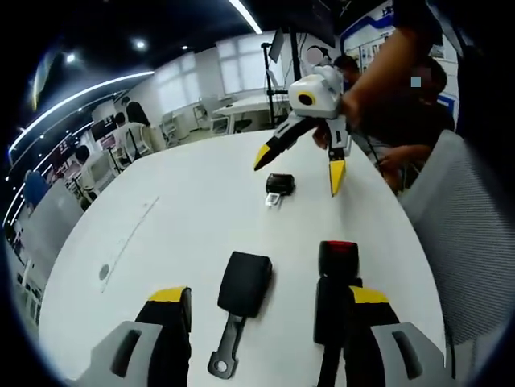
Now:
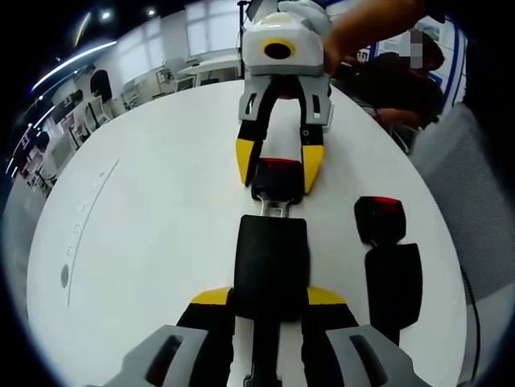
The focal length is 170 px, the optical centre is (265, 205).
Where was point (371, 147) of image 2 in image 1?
[359, 195]
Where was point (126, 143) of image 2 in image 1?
[165, 182]
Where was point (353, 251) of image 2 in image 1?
[311, 281]
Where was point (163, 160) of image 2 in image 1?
[194, 203]
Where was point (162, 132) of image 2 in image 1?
[195, 179]
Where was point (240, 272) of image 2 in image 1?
[223, 278]
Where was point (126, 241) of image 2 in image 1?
[161, 256]
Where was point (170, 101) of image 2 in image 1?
[203, 148]
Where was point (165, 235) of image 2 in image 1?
[188, 255]
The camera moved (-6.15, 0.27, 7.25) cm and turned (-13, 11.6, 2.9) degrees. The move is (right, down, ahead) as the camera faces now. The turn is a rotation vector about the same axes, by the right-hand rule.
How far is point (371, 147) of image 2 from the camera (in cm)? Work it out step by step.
In image 1: (359, 195)
Lens distortion: too large to triangulate
Depth by eye: about 23.1 cm
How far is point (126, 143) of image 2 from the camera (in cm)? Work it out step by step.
In image 1: (165, 182)
Lens distortion: too large to triangulate
Depth by eye: about 28.0 cm
